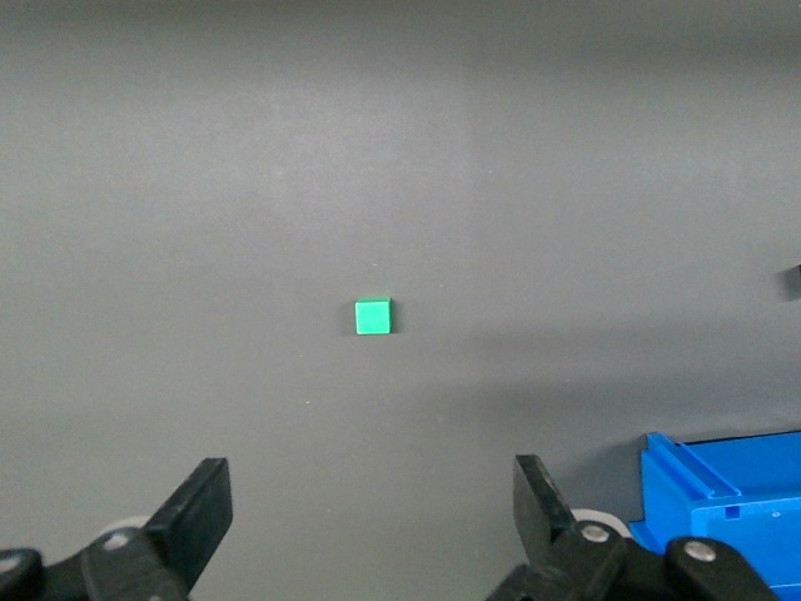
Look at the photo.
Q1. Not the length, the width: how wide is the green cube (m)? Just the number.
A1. 0.040

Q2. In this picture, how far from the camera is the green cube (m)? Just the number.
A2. 0.549

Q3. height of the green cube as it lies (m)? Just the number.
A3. 0.017

